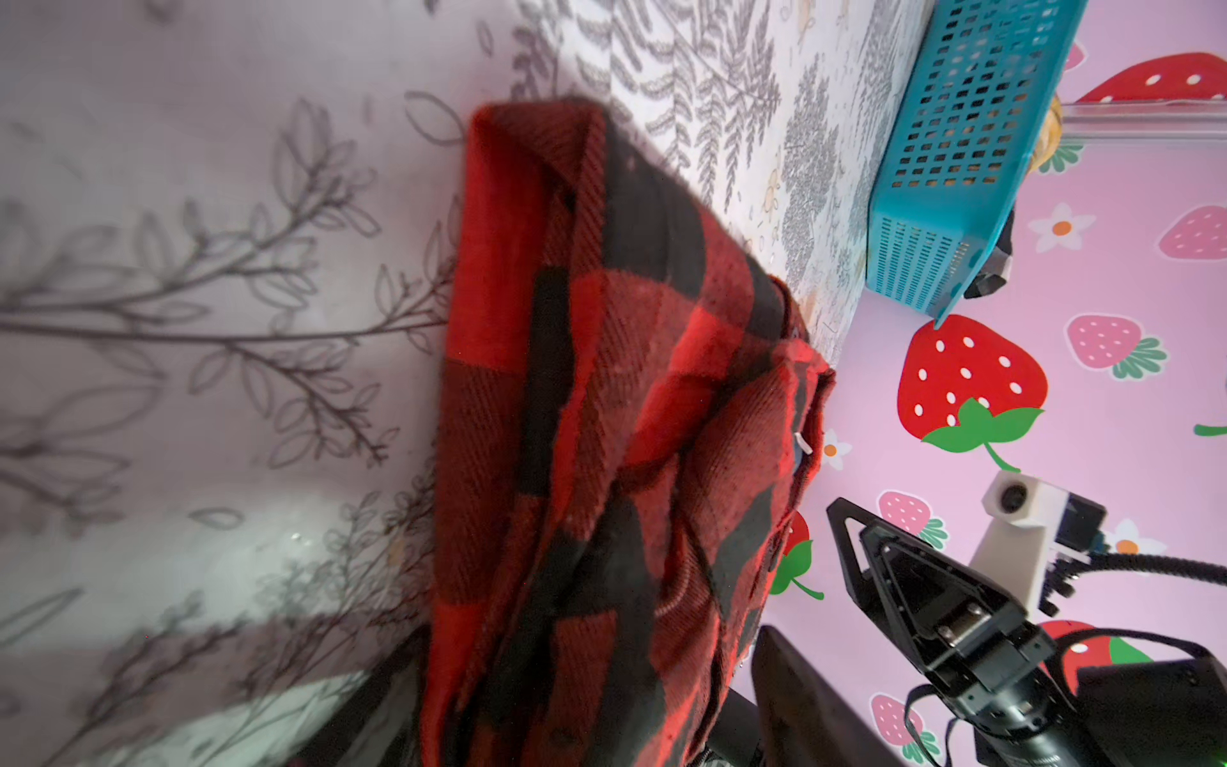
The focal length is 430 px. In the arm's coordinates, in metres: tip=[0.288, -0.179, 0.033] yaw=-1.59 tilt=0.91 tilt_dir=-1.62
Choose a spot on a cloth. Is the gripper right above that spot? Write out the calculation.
Cloth: pixel (556, 611)
Going straight down, the gripper lands at: (506, 579)
Offset right in the image ≈ -0.011 m (as if seen from straight overhead; perspective puts the point's pixel right of the landing spot)
Offset up in the image ≈ 0.023 m (as if seen from straight overhead; perspective puts the point's pixel below the landing spot)
Image right, in the arm's axes = (cos(yaw), sin(yaw)) = (cos(-1.59), sin(-1.59)) = (-0.019, -1.000)
Image up, in the arm's axes = (-sin(yaw), cos(yaw)) = (1.000, -0.019)
Move = offset right × image right + offset up × image up = -0.011 × (-0.019, -1.000) + 0.023 × (1.000, -0.019) = (0.023, 0.011) m
Target = tip + move = (0.288, -0.179) + (0.023, 0.011) = (0.311, -0.168) m
Distance to move = √(0.023² + 0.011²) = 0.025 m
Lined up (within 0.02 m)? 0.025 ≥ 0.02, so no
